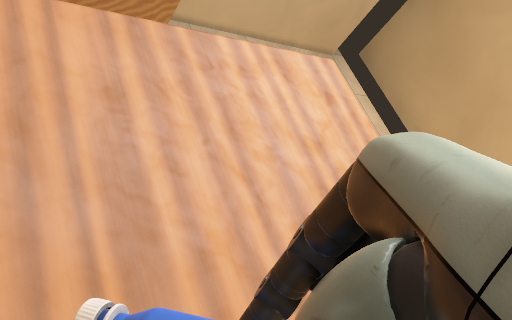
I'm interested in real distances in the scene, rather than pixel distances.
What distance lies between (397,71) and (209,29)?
1.104 metres

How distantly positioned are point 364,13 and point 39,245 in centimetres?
235.3

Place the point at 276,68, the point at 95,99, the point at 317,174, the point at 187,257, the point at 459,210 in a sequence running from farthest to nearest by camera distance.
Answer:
the point at 276,68, the point at 317,174, the point at 95,99, the point at 187,257, the point at 459,210

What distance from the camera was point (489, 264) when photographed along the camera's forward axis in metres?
0.068

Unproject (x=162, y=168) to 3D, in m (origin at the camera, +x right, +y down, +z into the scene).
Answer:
(-0.083, 0.008, 0.429)

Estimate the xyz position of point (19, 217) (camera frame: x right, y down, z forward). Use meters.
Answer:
(-0.163, 0.040, 0.333)

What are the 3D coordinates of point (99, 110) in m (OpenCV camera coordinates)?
(-0.140, -0.044, 0.430)

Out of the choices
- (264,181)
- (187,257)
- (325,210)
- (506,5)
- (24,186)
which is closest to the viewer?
(325,210)

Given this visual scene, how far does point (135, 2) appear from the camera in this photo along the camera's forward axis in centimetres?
174.1

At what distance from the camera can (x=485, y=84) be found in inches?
88.79

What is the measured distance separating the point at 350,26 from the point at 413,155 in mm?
2505

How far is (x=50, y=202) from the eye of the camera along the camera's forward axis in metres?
0.352

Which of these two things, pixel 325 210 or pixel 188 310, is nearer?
pixel 325 210

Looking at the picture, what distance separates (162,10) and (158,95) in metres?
1.445

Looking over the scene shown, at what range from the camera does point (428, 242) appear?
0.272 ft

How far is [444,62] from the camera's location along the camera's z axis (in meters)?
2.416

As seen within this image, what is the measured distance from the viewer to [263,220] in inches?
18.04

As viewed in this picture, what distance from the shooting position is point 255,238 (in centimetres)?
43.9

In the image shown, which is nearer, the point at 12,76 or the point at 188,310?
the point at 188,310

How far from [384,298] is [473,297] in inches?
0.80

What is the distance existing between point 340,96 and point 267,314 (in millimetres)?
548

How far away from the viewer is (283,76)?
2.096ft

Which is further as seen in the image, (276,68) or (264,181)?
(276,68)
